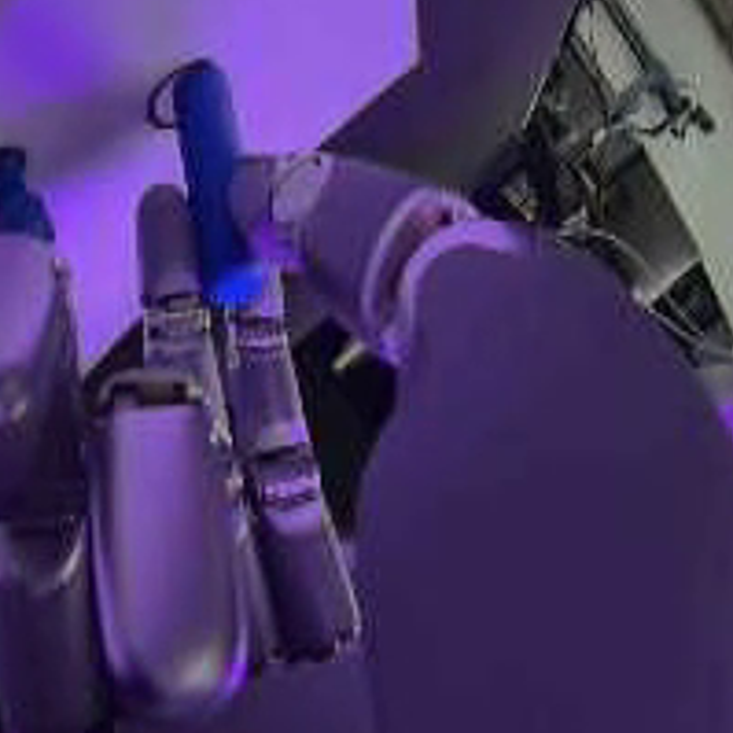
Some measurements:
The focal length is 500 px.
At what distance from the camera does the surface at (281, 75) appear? The depth is 6.1 inches.
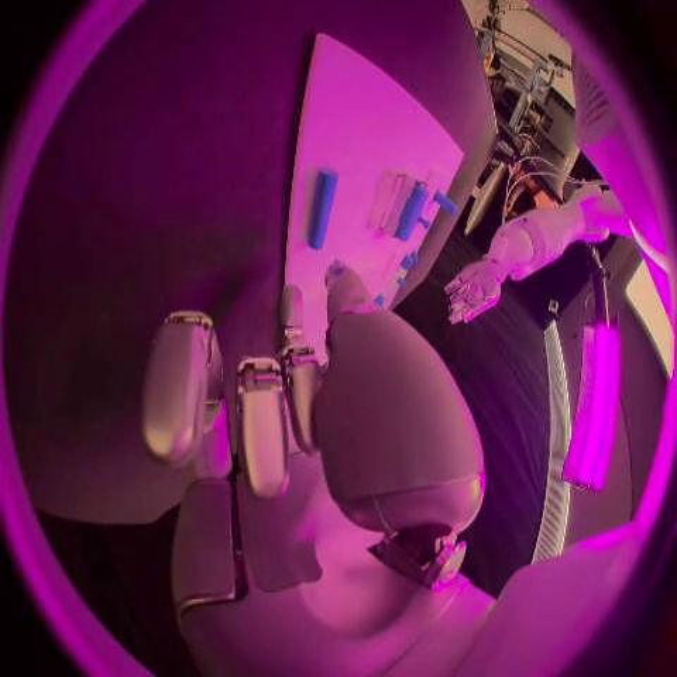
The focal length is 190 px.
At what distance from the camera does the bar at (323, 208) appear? The depth is 4.7 inches.
